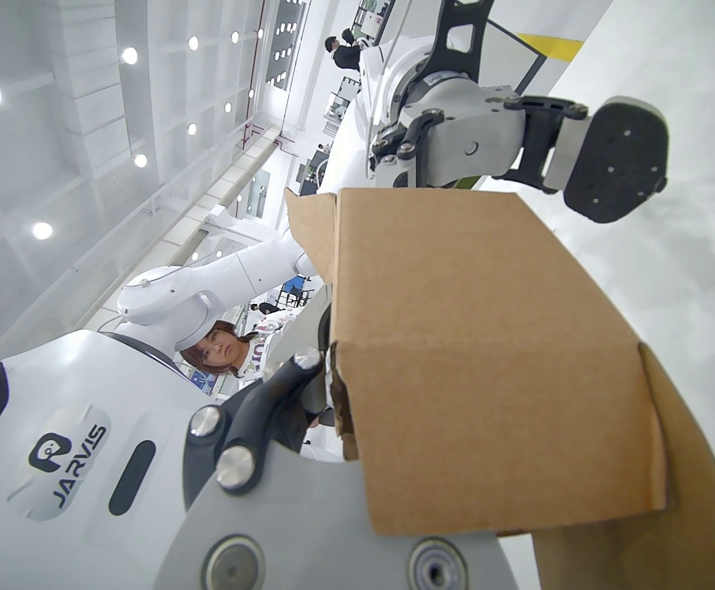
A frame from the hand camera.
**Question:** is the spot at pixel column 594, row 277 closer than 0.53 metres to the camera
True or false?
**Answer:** True

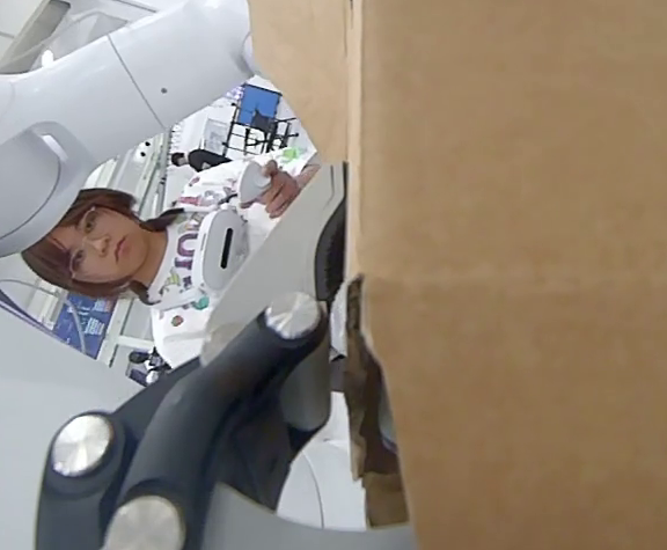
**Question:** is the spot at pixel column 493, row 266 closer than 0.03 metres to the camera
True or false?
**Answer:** False

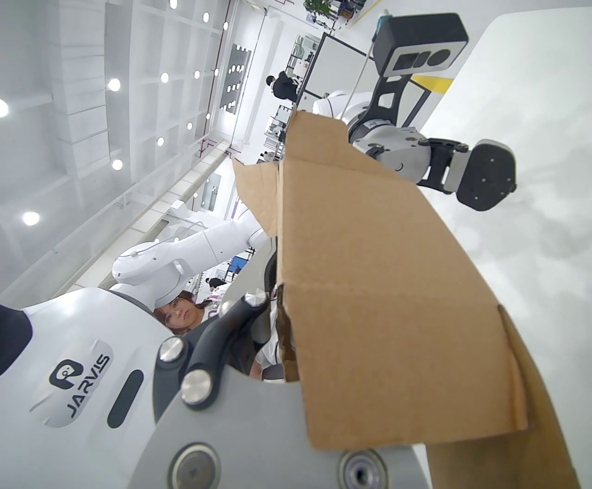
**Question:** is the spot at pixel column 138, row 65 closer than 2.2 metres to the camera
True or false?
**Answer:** False

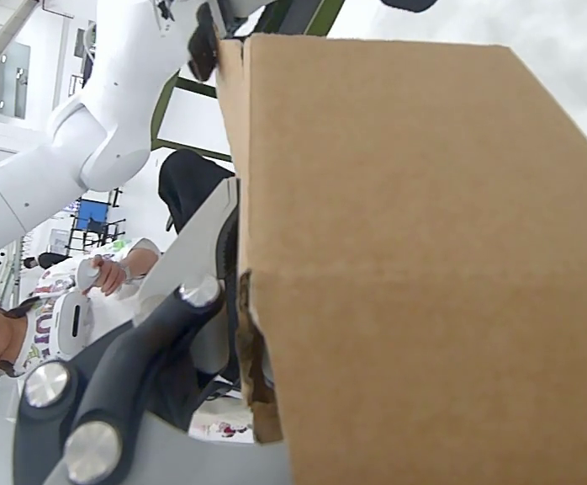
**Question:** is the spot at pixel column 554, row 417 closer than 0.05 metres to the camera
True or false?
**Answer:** False

